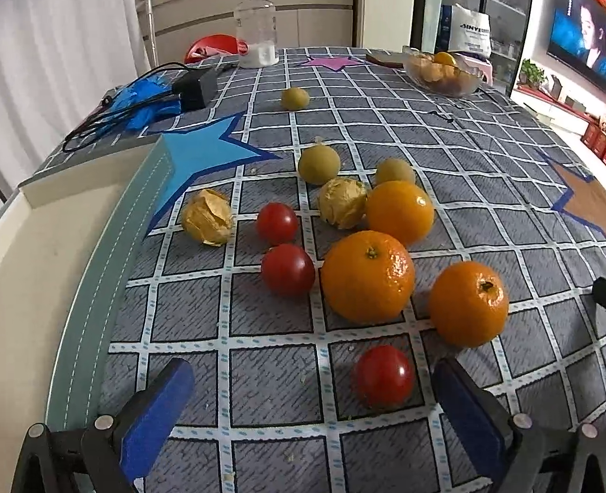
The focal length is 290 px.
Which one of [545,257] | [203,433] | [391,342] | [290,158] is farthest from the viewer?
[290,158]

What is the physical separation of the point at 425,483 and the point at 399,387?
4.5cm

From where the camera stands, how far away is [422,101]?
295 millimetres

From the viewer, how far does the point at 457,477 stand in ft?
0.237

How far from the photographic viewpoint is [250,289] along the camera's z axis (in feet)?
0.442

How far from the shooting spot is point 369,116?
0.258m

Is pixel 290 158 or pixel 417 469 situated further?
pixel 290 158

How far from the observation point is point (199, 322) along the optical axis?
12.4 cm

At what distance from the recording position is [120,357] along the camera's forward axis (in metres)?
0.112

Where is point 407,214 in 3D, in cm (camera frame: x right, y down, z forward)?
(5.0, -1.6, 13.1)

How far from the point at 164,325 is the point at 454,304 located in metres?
0.131

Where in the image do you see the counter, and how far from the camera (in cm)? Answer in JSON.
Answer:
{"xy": [273, 473], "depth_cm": 8.1}

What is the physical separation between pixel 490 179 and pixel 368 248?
16.5 centimetres

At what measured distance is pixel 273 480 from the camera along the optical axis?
0.259 ft

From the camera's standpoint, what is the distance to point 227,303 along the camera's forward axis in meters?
0.130

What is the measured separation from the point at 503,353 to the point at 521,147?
266 millimetres

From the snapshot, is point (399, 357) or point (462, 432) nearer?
point (462, 432)

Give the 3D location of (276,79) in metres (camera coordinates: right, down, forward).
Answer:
(-0.039, -0.237, 0.353)
